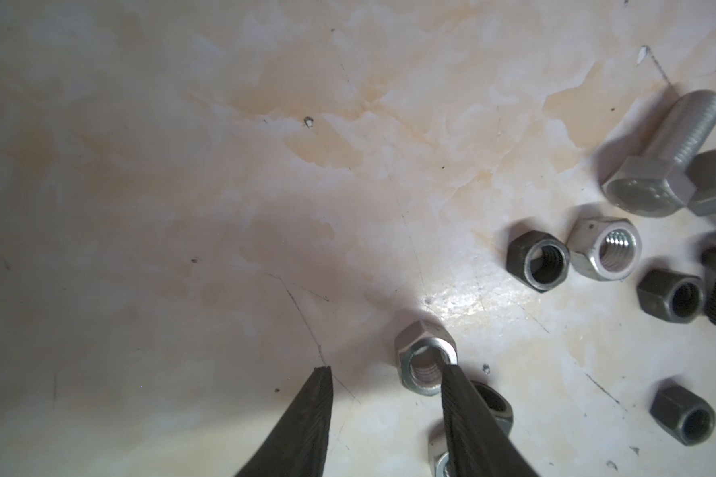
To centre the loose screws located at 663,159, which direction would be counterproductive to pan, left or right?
left

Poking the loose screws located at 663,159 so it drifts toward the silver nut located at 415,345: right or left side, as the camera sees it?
right

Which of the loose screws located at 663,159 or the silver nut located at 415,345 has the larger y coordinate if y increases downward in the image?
the silver nut

